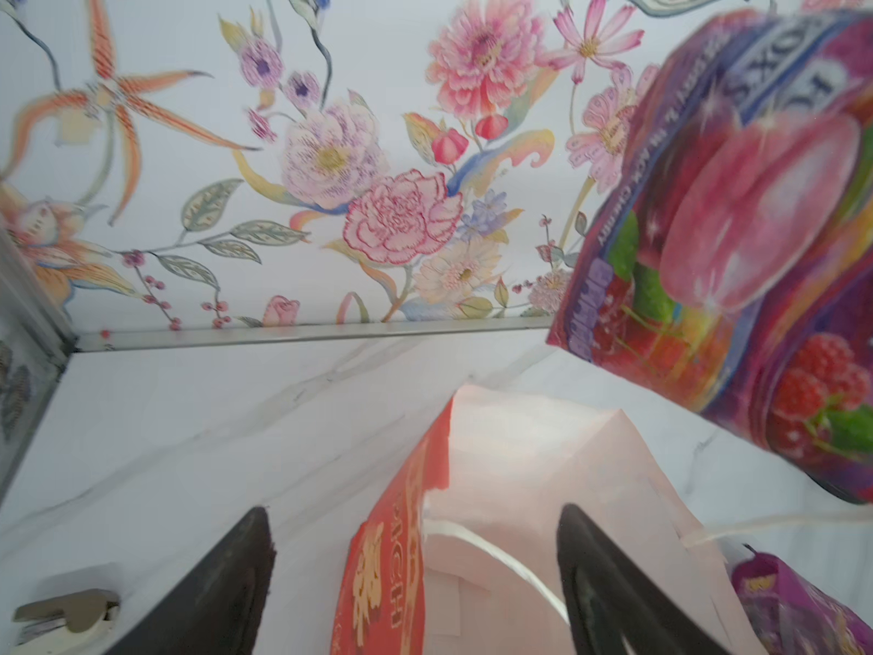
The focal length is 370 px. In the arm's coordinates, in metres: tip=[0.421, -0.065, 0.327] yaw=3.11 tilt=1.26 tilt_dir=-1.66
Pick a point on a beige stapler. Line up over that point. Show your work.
Beige stapler: at (73, 619)
Spot straight below the gripper: below the image
Offset right in the image ~ -0.220 m
Offset up in the image ~ 0.015 m
Image right, in the arm's axes = (cos(yaw), sin(yaw)) = (cos(3.11), sin(3.11)) = (-1.000, 0.032)
Image up, in the arm's axes = (-sin(yaw), cos(yaw)) = (-0.032, -1.000)
Move = offset right * image right + offset up * image up = -0.220 * (-1.000, 0.032) + 0.015 * (-0.032, -1.000) = (0.220, -0.022) m
Target = tip + move = (0.421, -0.065) + (0.220, -0.022) = (0.641, -0.087) m
Length of the move = sqrt(0.220**2 + (-0.022)**2) = 0.221 m
Already lined up (within 0.02 m)? 0.221 >= 0.02, so no
